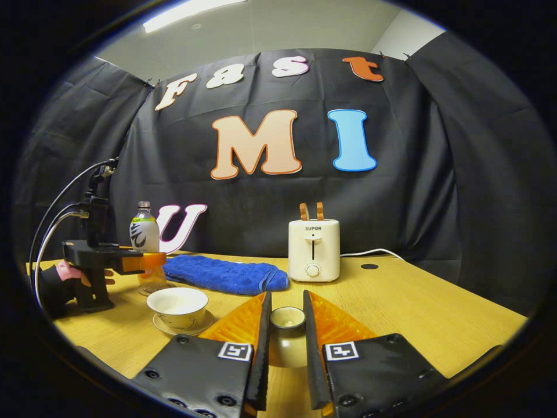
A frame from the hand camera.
depth from camera for the spot at (x=307, y=271)
(in centimeters) Answer in a sentence.
Answer:
The estimated depth of the spot at (x=307, y=271) from the camera is 41.5 cm.
Please tell me the depth of the spot at (x=336, y=213) as seen from the camera. (in centimeters) Answer in a sentence.
Answer:
In this image, the depth of the spot at (x=336, y=213) is roughly 65.7 cm.
checking depth order, the spot at (x=371, y=317) or the spot at (x=228, y=329) nearer the camera? Answer in a sentence.
Answer:
Out of the spot at (x=371, y=317) and the spot at (x=228, y=329), closest to the camera is the spot at (x=228, y=329).
Let me check the distance from the spot at (x=246, y=248) to the spot at (x=336, y=213). (in centimeters) Answer in a sentence.
Answer:
The distance separating the spot at (x=246, y=248) and the spot at (x=336, y=213) is roughly 41.4 cm.
Verify: the spot at (x=339, y=312) has smaller depth from the camera than the spot at (x=246, y=248).
Answer:
Yes
Now find how far the spot at (x=307, y=271) is from the spot at (x=228, y=329). (in centimeters) Answer in a sentence.
Answer:
In the real scene, the spot at (x=228, y=329) and the spot at (x=307, y=271) are separated by 35.8 cm, point to point.
Estimate the distance from the camera to the spot at (x=156, y=147). (in centimeters) Answer in a sentence.
Answer:
From the look of it, the spot at (x=156, y=147) is 88.1 cm from the camera.
